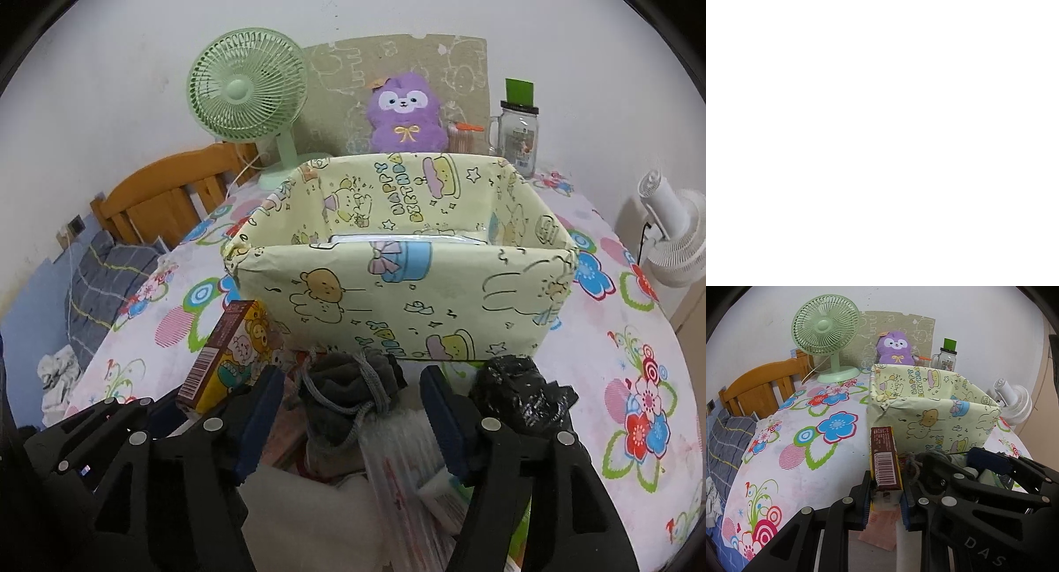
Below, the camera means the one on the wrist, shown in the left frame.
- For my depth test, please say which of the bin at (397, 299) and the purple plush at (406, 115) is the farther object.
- Probably the purple plush.
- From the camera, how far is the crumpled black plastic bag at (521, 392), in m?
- The camera is 0.12 m from the crumpled black plastic bag at (521, 392).
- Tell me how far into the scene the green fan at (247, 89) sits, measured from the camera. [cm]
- Its depth is about 29 cm.
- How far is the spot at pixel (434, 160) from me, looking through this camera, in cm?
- I'd say 21 cm.
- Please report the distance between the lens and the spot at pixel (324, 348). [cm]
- It's 19 cm away.
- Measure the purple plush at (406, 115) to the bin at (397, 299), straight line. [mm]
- I get 412 mm.
